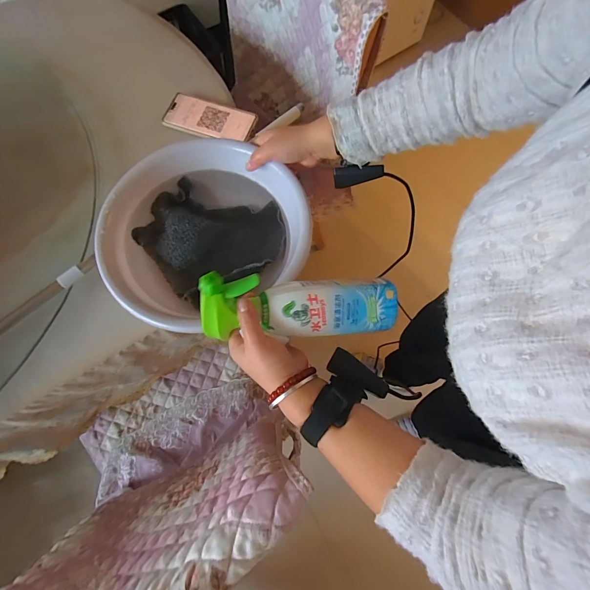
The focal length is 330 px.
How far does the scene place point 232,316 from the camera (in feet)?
1.152

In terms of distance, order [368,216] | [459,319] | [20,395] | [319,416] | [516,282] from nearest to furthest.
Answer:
1. [516,282]
2. [459,319]
3. [319,416]
4. [20,395]
5. [368,216]

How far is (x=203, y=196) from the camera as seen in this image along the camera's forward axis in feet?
1.785

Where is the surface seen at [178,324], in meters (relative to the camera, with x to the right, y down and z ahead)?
(-0.142, 0.036, 0.401)

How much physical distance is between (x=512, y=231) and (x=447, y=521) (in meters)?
0.212

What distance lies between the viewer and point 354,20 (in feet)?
1.792

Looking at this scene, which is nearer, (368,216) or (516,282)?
(516,282)

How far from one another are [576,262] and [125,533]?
643 mm

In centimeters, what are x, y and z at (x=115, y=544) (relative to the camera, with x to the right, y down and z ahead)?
(-26.1, 36.1, 47.7)

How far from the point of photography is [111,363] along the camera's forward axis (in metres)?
0.507

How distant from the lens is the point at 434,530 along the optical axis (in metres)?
0.246

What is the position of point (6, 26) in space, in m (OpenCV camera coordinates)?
(-0.609, -0.566, 0.695)

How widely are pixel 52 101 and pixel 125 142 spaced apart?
0.154 meters

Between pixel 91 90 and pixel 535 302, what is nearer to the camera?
pixel 535 302

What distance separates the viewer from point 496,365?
208mm

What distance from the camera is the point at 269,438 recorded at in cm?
54.5

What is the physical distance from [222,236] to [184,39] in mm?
509

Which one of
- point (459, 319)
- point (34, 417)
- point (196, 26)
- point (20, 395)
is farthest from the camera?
point (196, 26)

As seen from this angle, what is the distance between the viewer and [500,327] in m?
0.215

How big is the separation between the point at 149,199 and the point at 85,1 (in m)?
0.606

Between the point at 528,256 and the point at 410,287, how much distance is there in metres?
1.225

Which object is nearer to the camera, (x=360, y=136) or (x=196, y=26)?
(x=360, y=136)

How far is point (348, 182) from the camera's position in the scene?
47.6 centimetres
